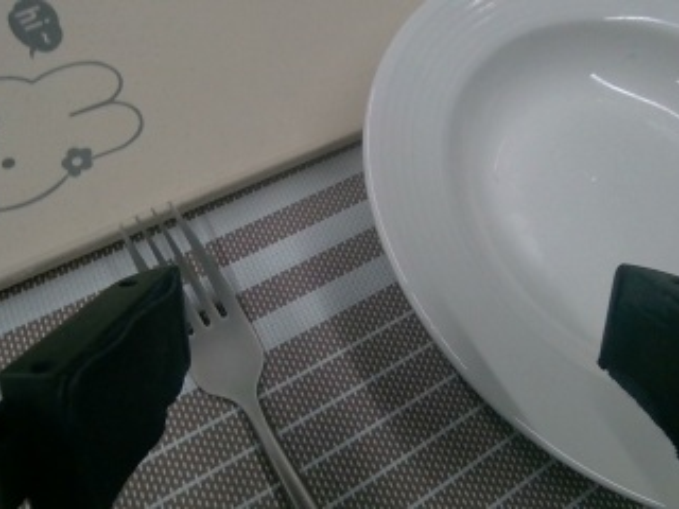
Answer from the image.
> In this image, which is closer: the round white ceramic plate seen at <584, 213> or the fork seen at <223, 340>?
fork
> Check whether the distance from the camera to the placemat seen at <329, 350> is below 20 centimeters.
yes
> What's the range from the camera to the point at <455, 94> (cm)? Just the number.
16.5
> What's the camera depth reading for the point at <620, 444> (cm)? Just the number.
11.8
